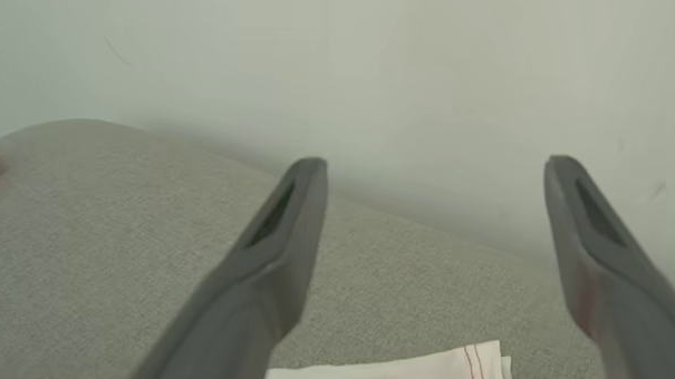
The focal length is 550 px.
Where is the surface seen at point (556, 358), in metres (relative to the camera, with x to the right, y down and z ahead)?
(0.103, 0.081, 0.248)

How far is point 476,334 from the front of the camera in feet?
0.884

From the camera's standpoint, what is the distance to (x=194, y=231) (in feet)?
1.310

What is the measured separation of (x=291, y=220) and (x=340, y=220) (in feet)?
0.905

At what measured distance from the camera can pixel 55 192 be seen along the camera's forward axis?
1.578 feet

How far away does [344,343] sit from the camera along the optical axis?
0.287 m

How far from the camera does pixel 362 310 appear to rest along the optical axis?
0.994 ft

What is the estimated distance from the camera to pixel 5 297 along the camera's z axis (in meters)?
0.390

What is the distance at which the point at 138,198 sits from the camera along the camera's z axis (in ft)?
1.480

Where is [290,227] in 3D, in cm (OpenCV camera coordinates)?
(-0.8, 0.6, 9.7)

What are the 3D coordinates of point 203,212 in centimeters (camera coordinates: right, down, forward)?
(-9.2, 1.5, 41.5)

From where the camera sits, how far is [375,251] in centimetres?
34.0

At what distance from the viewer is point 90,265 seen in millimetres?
398
